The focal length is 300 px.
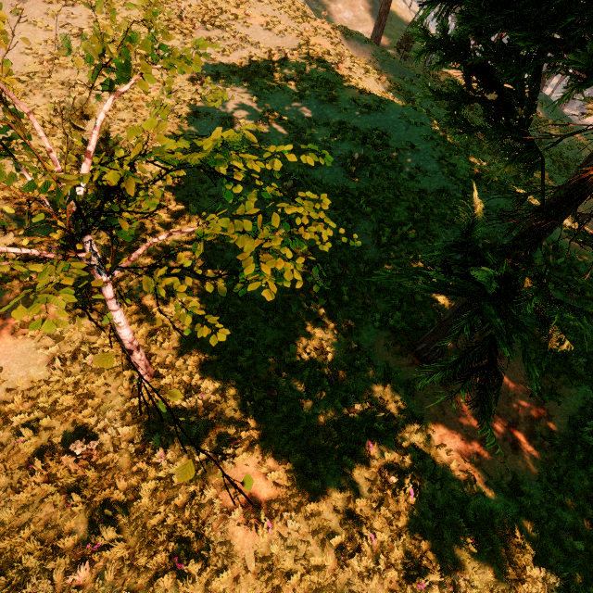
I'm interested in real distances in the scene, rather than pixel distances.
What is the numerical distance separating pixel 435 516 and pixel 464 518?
0.59 meters

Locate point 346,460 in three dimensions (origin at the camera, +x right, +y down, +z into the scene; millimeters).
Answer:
(1048, 3413, 6152)

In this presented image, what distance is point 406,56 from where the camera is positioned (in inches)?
1089

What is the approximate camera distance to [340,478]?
6074mm

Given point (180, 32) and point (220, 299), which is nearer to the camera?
point (220, 299)

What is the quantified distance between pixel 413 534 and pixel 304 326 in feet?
16.2

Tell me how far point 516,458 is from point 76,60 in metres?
10.9

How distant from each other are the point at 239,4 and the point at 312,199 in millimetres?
17352

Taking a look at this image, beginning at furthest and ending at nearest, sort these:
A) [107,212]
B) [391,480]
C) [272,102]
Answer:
[272,102] > [391,480] > [107,212]

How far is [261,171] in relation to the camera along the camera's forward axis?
11523mm

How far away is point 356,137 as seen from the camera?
12.5 meters

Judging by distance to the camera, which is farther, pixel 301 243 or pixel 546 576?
pixel 546 576

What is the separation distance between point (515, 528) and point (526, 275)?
5.33 metres

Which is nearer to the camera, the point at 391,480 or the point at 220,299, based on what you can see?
the point at 391,480

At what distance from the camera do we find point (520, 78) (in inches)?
191

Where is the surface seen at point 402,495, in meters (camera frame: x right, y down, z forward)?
(2.05, 3.84, 5.73)

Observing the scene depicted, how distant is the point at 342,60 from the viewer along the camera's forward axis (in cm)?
1554

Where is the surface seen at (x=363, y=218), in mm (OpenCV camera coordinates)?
(2430, -2832, 10727)

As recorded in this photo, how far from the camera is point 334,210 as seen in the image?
10828mm

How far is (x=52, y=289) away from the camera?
3.49m

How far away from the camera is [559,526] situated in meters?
5.91

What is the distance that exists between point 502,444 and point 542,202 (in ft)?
17.2

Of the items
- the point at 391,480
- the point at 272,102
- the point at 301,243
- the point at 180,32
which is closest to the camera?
the point at 301,243
